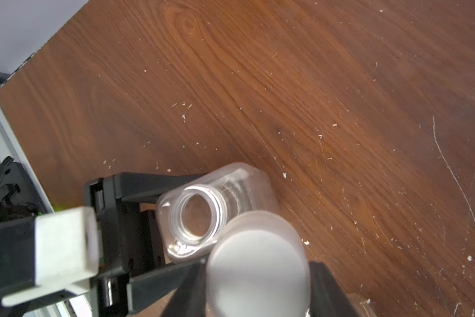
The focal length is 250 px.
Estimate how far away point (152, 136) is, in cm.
36.7
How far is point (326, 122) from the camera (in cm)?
33.4
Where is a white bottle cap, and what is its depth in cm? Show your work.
Position in the image: (258, 265)
Opposite edges: (207, 278), (309, 278)
Apparent span = 309 - 207 = 102 px
True span ≈ 3.6 cm
Distance from the camera = focal length × true span / apparent span = 250 × 3.6 / 102 = 8.8 cm
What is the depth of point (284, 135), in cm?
33.9
